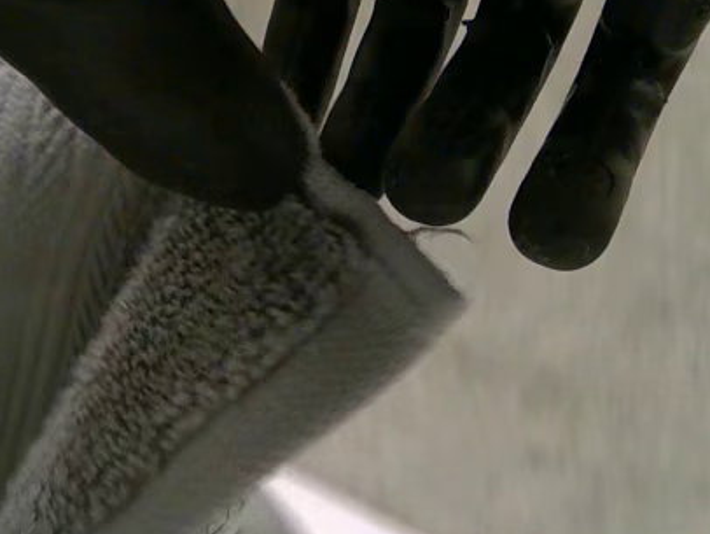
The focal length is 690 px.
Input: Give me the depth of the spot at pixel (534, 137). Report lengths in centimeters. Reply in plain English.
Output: Roughly 55.6 centimeters from the viewpoint.
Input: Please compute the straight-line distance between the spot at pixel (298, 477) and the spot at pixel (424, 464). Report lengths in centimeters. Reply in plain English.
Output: It's about 11.1 centimeters.
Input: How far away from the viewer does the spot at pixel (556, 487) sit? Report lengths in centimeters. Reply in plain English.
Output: Its depth is about 55.7 centimeters.
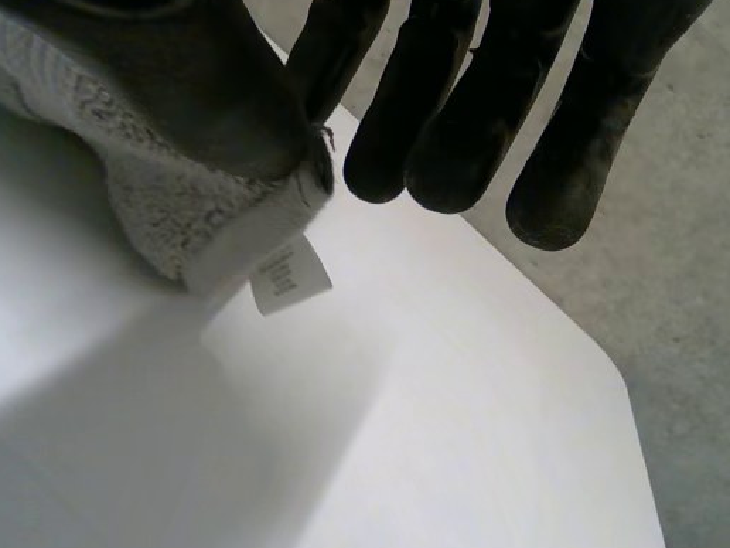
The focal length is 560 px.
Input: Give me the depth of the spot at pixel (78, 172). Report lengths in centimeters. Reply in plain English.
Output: Roughly 24.9 centimeters from the viewpoint.
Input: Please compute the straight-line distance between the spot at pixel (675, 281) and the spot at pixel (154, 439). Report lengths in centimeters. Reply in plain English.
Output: It's about 58.9 centimeters.
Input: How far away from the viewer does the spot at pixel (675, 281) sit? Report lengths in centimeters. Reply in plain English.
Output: Its depth is about 60.9 centimeters.
